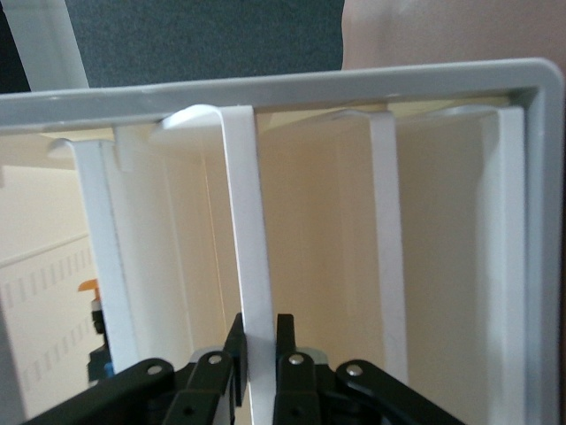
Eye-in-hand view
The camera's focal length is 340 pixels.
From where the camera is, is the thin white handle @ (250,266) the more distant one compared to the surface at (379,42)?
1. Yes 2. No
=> 2. No
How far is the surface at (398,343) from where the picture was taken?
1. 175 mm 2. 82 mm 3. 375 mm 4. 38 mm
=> 1. 175 mm
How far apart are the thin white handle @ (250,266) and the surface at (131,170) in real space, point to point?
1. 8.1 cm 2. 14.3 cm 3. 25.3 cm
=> 1. 8.1 cm
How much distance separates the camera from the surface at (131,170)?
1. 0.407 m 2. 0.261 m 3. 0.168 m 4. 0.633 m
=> 3. 0.168 m
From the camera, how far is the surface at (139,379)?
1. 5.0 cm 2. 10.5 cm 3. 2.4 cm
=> 2. 10.5 cm
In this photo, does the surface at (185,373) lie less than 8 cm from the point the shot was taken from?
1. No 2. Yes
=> 1. No
